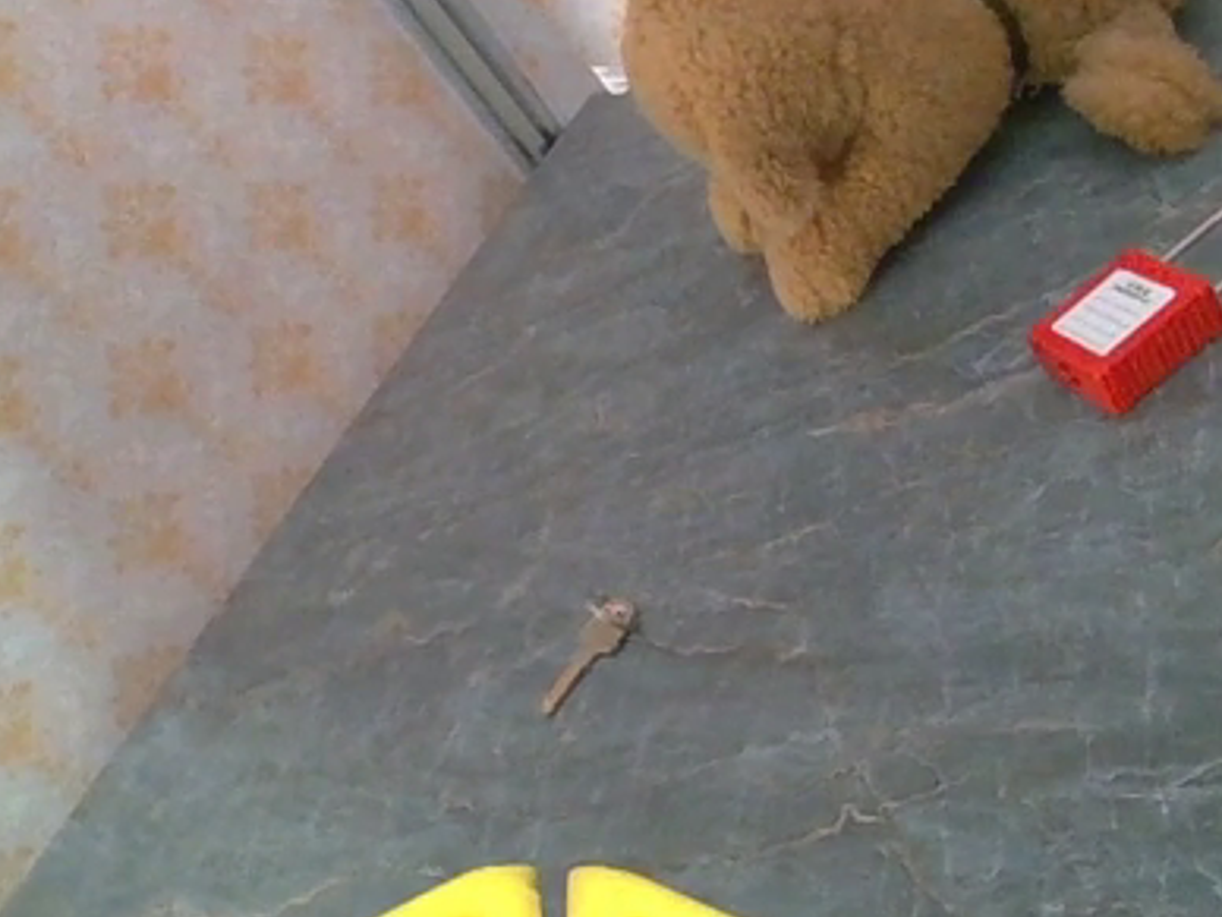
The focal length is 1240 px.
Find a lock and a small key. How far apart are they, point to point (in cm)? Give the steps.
Lock: pixel (1144, 313), depth ~ 38.3 cm
Small key: pixel (612, 616), depth ~ 47.0 cm
Difference across the image ~ 19.3 cm
Depth difference = 47.0 - 38.3 = 8.7 cm
Straight-line distance = sqrt(difference across the image**2 + depth difference**2) = sqrt(19.3**2 + 8.7**2) = 21.2 cm
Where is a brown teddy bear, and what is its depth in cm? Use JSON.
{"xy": [829, 61], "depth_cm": 46.0}
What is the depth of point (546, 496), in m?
0.563
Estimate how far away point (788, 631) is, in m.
0.416
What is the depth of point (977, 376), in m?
0.441
